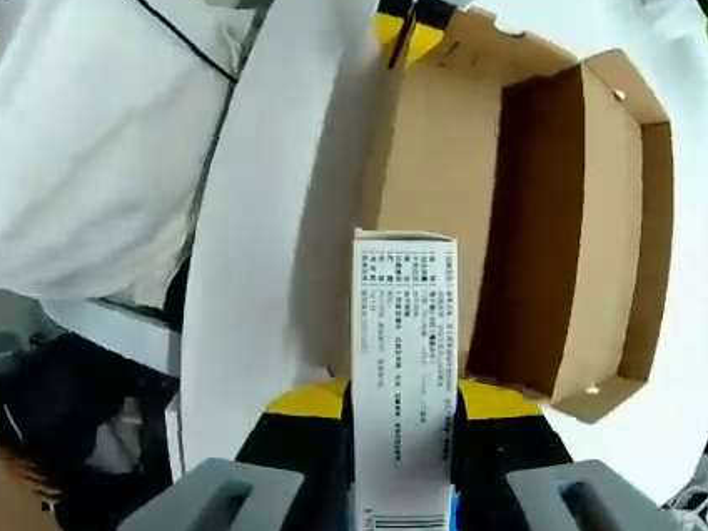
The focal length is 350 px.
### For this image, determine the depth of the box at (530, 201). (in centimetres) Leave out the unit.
27.0

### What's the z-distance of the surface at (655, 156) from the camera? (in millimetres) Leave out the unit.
264

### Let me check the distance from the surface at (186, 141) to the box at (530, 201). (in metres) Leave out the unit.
0.295

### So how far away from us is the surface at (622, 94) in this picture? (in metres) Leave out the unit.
0.236

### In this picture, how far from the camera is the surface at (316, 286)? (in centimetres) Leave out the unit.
27.2

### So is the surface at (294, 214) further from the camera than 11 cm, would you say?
Yes.

